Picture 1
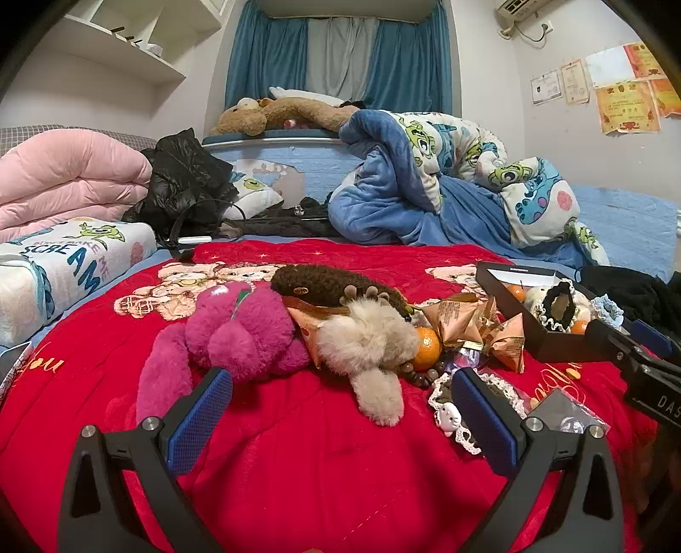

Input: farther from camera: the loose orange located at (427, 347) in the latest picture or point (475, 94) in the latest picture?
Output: point (475, 94) in the latest picture
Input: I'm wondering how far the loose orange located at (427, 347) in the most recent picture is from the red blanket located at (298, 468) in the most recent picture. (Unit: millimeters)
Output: ~142 millimetres
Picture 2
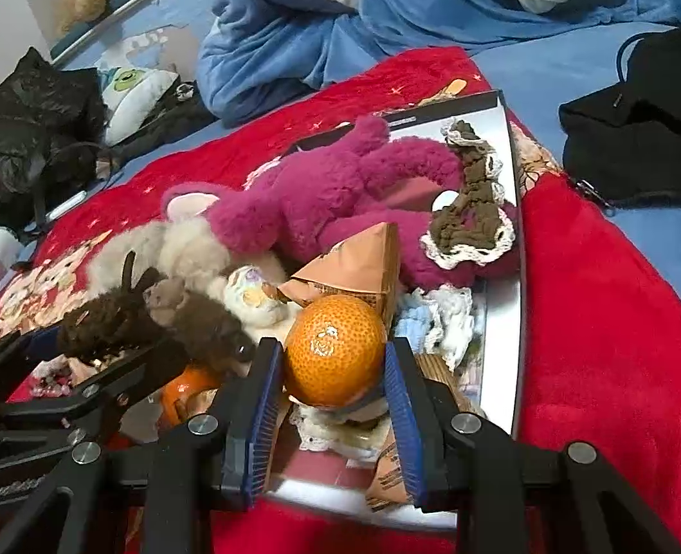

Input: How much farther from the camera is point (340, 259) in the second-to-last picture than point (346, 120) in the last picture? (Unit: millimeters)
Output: 118 millimetres
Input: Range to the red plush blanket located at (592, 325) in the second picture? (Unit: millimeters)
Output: ~154 millimetres
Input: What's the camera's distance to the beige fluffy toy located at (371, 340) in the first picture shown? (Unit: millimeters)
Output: ~173 millimetres
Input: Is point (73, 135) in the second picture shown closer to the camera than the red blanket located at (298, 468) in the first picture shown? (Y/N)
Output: N
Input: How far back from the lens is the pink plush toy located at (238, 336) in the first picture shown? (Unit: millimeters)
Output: ~153 millimetres
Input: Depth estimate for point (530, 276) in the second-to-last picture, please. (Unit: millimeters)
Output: ~454 millimetres
